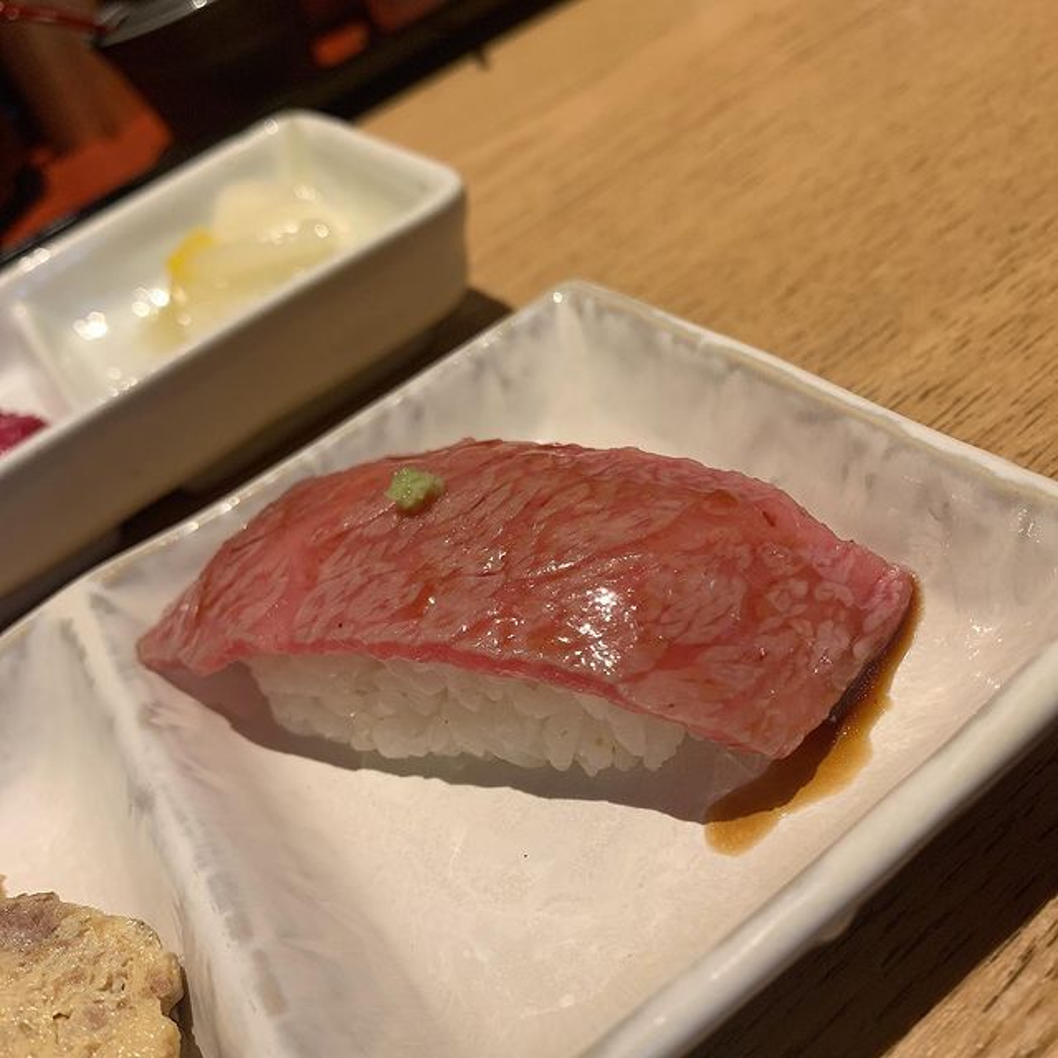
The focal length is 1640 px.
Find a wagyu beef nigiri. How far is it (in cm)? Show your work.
Pixel: (536, 607)
Opposite edges: (172, 607), (906, 607)
Span in pixels = 906 - 172 = 734 px
Real span ≈ 7.8 cm
Distance = focal length * real span / span in pixels = 1640 * 7.8 / 734 = 17.4 cm
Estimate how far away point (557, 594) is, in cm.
16.9
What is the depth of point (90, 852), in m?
0.188
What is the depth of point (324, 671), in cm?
18.9
